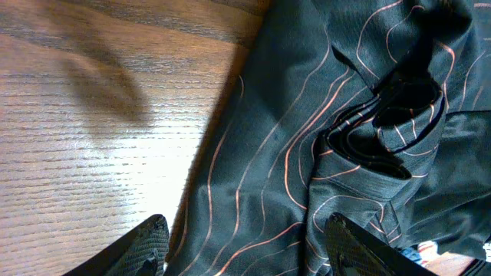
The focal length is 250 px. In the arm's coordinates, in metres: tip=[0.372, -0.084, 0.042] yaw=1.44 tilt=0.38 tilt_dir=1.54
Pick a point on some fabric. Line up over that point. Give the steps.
Fabric: at (351, 137)
Where the gripper would land: (213, 165)
Gap right in the image ≈ 0.087 m
Gap up in the image ≈ 0.007 m
Image right, in the arm's axes = (cos(yaw), sin(yaw)) = (cos(1.44), sin(1.44)) = (0.130, 0.991)
Image up, in the arm's axes = (-sin(yaw), cos(yaw)) = (-0.991, 0.130)
Move = gap right × image right + gap up × image up = 0.087 × (0.130, 0.991) + 0.007 × (-0.991, 0.130) = (0.004, 0.087) m
Goal = tip + move = (0.372, -0.084) + (0.004, 0.087) = (0.376, 0.003) m
Length of the move = √(0.004² + 0.087²) = 0.087 m
Lined up before the move (within 0.02 m)? 0.087 ≥ 0.02, so no
